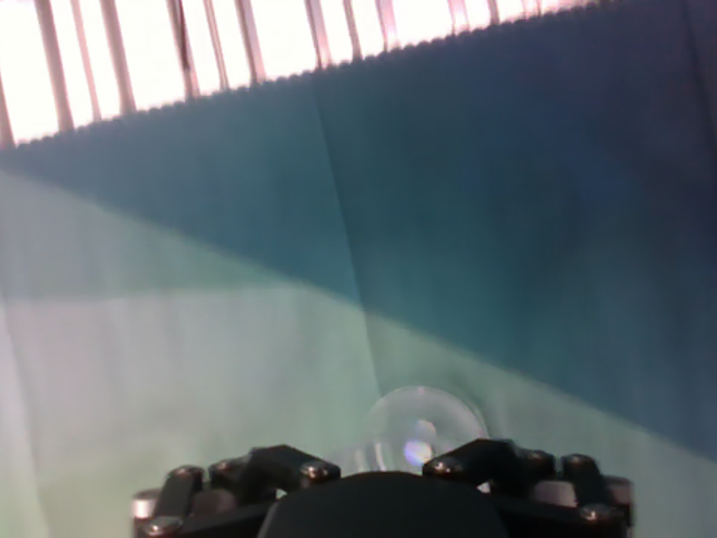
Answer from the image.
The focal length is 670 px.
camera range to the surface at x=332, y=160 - 0.373 meters
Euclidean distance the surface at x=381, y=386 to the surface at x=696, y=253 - 0.181 meters
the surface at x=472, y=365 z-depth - 0.364 meters
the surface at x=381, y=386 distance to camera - 0.372 meters
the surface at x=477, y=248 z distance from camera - 0.362 meters
